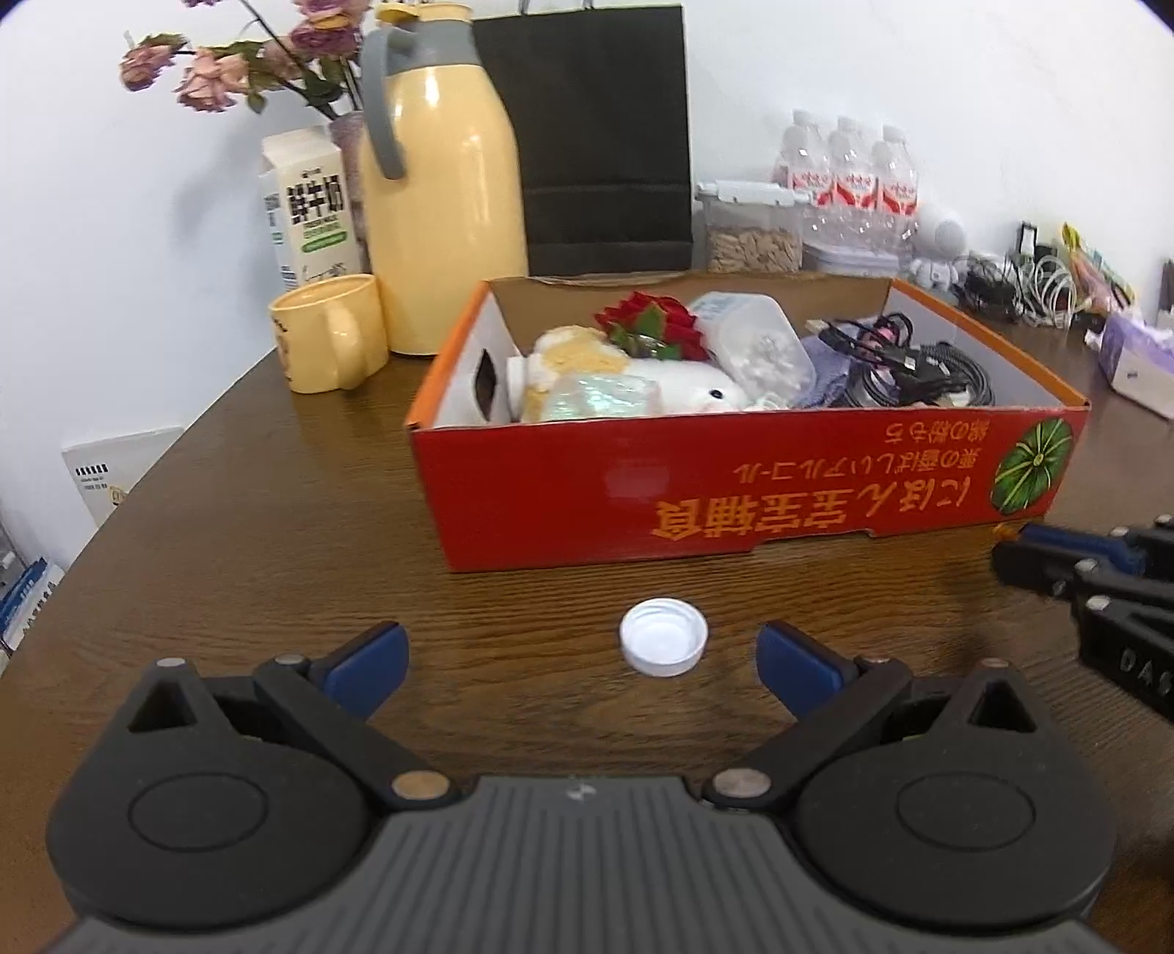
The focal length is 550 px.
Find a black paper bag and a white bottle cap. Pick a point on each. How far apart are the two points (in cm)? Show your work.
Black paper bag: at (602, 139), depth ~ 47.3 cm
White bottle cap: at (664, 637), depth ~ 18.7 cm
Difference in the image plane ~ 40.7 cm
Depth difference = 47.3 - 18.7 = 28.6 cm
Distance = sqrt(difference in the image plane**2 + depth difference**2) = sqrt(40.7**2 + 28.6**2) = 49.7 cm
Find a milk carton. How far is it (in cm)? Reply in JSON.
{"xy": [308, 205], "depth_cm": 43.9}
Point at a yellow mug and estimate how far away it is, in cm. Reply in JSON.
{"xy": [330, 340], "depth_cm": 36.0}
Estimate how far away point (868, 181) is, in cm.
53.2
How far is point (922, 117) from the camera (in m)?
0.51
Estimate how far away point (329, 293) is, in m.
0.44
